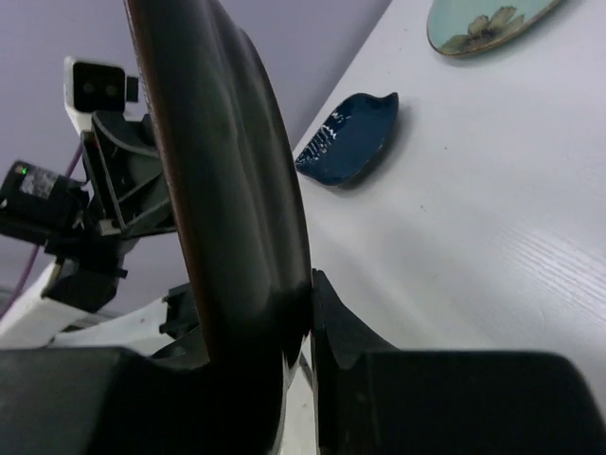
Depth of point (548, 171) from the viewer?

0.332 meters

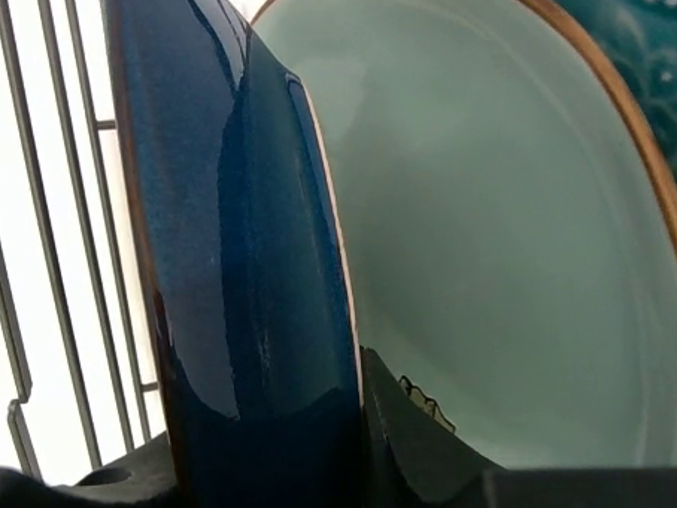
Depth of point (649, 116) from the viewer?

0.121 meters

